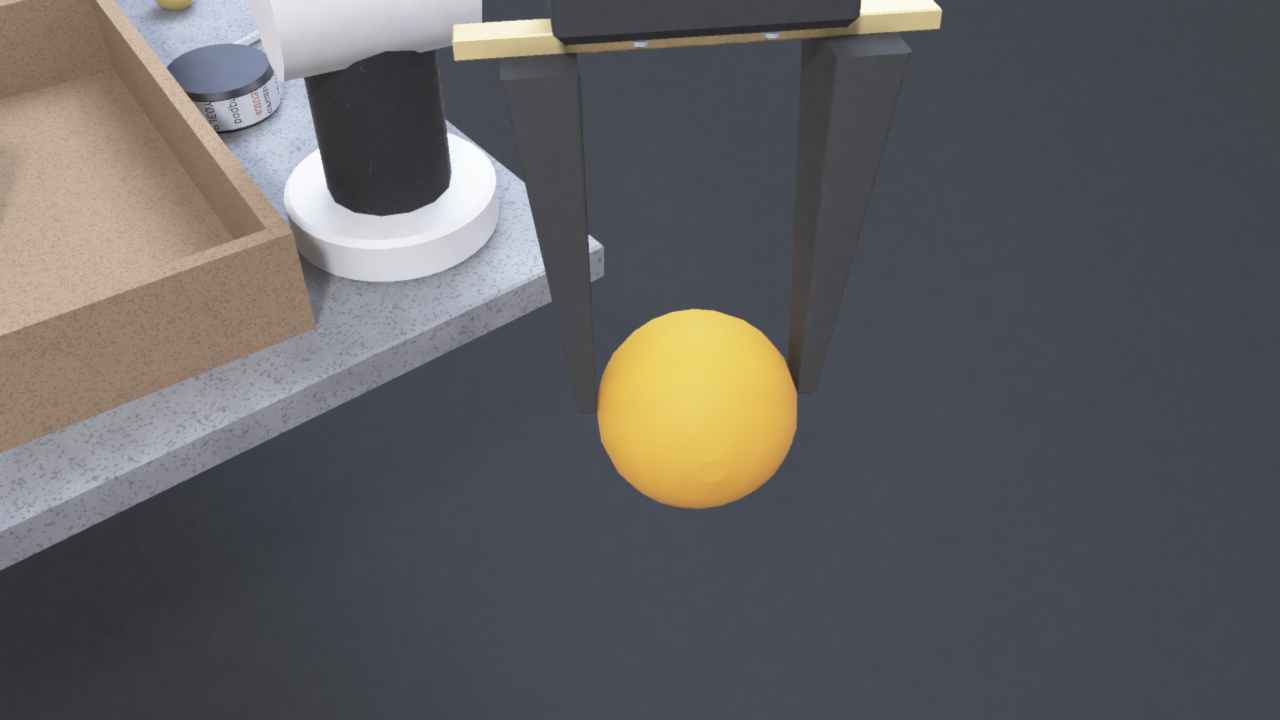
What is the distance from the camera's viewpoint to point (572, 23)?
0.278 meters

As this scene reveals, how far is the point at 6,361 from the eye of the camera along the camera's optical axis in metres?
0.598

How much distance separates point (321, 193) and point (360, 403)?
0.847 meters

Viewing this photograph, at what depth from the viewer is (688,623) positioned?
1313 millimetres

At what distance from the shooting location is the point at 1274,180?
1992 millimetres

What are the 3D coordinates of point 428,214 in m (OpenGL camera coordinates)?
(-0.138, 0.095, -0.737)

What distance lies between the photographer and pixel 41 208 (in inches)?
31.06

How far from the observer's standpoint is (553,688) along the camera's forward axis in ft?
4.098

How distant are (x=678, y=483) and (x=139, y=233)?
0.561 m

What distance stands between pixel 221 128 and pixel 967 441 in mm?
1054

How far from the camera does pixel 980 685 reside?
125.9cm

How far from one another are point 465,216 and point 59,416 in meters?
0.268

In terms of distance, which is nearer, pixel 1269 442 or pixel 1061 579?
pixel 1061 579

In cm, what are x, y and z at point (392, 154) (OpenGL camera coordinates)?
(-15.5, 12.9, -70.6)

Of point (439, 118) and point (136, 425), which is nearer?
point (136, 425)

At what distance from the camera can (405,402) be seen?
1.566m

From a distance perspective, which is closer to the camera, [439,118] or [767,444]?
[767,444]
